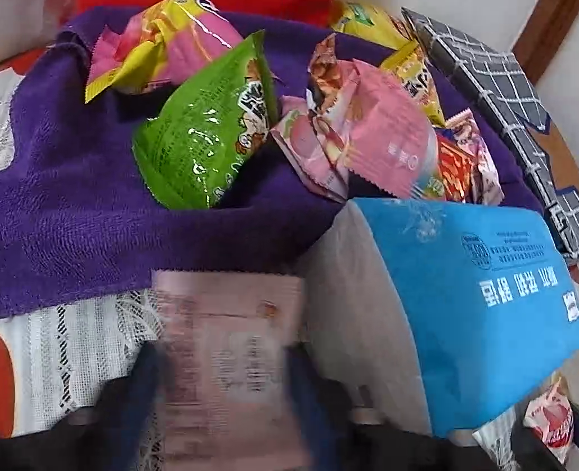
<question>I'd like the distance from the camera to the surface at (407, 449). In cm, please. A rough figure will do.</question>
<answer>7</answer>
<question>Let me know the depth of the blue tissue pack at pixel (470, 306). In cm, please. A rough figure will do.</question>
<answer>10</answer>
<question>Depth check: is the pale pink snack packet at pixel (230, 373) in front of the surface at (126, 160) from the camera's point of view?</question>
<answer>yep</answer>
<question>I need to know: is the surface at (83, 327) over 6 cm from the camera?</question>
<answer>yep</answer>
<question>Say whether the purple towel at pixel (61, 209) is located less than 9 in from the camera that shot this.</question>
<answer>yep</answer>
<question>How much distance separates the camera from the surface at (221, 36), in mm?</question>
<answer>151</answer>
